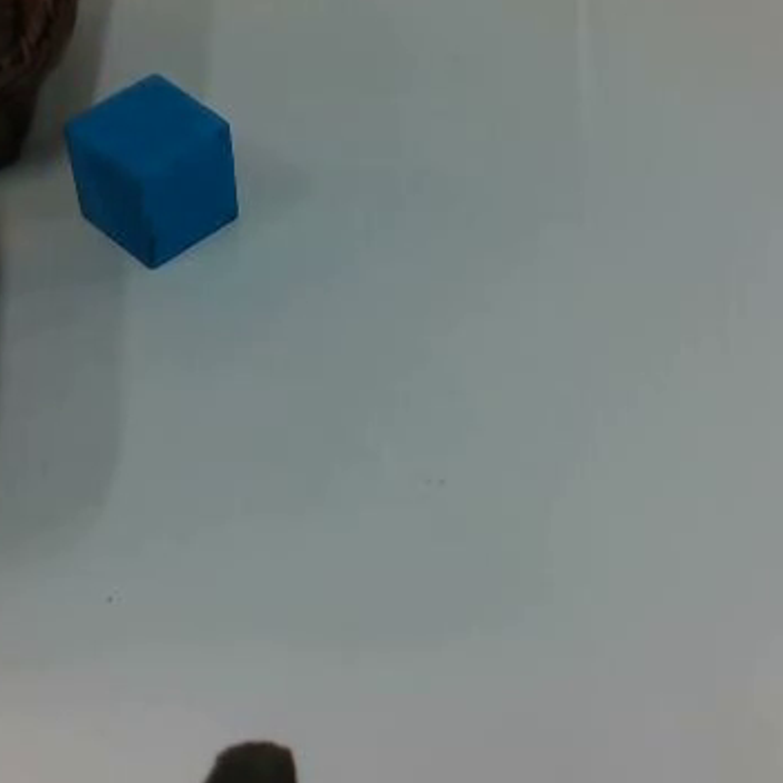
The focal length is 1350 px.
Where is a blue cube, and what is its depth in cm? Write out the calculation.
Location: (152, 168)
Edge pixels: (111, 94), (199, 242)
Apparent size = √((199 - 111)² + (242 - 94)²) = 172 px
True size ≈ 6.9 cm
Distance from the camera = focal length × true size / apparent size = 1350 × 6.9 / 172 = 54.2 cm
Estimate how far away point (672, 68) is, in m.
0.658
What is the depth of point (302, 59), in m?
0.667
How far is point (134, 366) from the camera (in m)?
0.534
